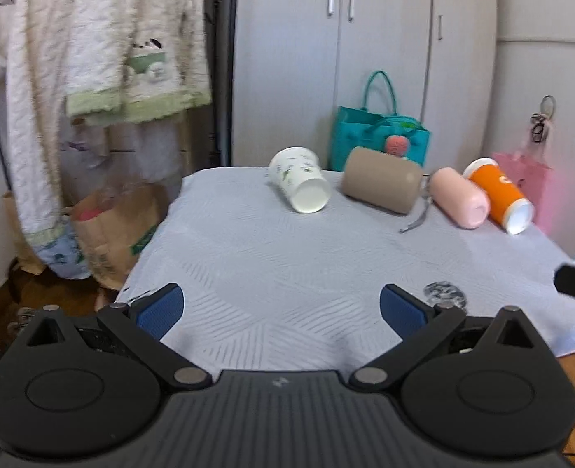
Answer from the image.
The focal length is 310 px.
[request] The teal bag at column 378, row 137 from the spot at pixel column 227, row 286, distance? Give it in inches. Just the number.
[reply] 28.4
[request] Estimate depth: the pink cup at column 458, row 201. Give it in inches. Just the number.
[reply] 15.2
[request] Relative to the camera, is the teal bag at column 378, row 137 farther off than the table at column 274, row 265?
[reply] Yes
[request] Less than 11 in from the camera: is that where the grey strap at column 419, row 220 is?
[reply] No
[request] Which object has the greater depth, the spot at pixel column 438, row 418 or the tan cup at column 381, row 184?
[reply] tan cup at column 381, row 184
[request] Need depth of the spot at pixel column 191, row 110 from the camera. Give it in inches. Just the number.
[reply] 41.7
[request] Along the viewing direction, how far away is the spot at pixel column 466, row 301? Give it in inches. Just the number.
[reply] 10.4
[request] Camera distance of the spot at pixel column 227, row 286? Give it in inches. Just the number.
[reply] 10.4
